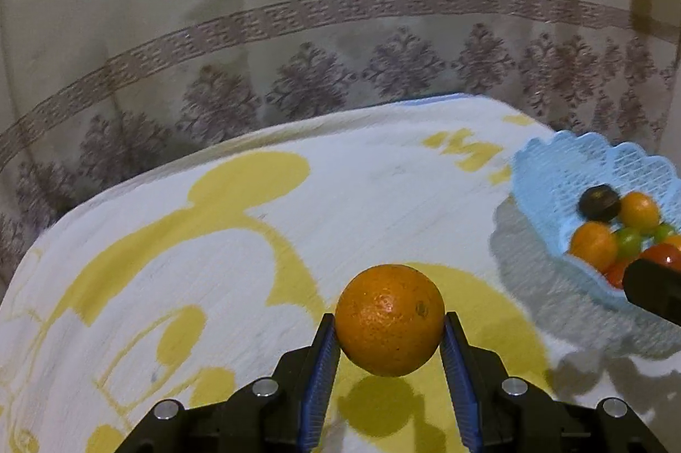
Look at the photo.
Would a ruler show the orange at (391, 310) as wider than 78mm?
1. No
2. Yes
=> 1. No
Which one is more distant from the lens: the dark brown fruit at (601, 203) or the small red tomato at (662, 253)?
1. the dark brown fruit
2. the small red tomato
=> 1. the dark brown fruit
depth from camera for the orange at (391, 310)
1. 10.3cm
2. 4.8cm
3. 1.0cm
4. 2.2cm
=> 1. 10.3cm
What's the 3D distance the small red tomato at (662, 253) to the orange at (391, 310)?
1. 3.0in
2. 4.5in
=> 2. 4.5in
